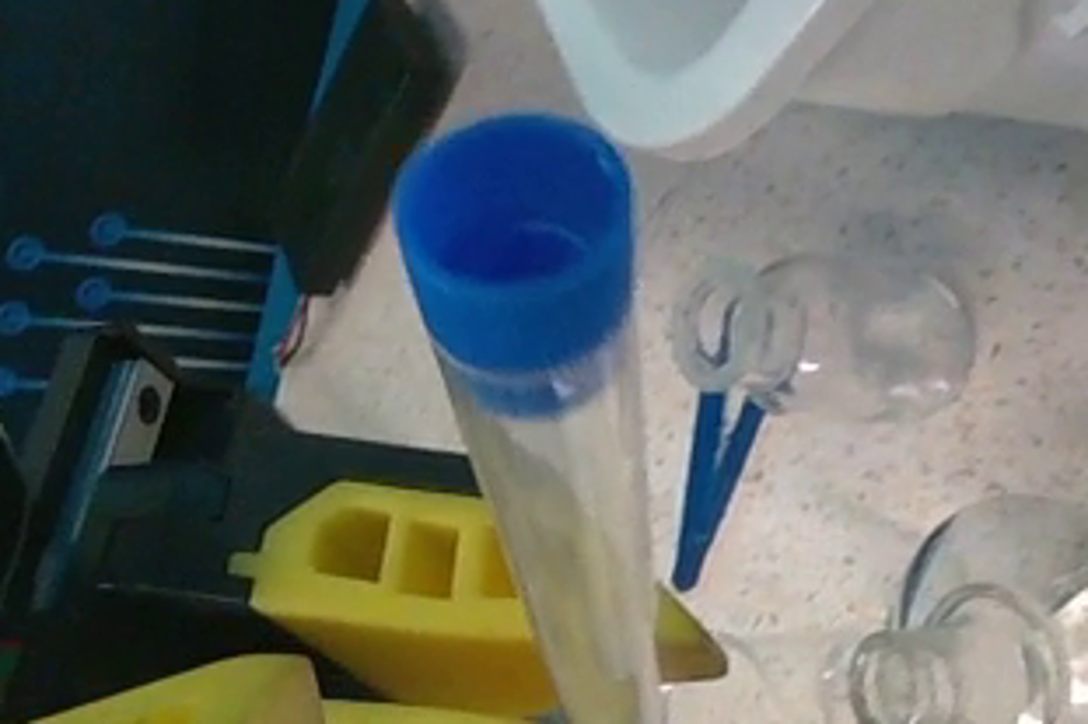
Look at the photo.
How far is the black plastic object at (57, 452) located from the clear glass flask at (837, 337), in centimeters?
21.8 cm
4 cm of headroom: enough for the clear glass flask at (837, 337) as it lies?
No
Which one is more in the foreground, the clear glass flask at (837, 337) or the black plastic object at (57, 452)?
The black plastic object
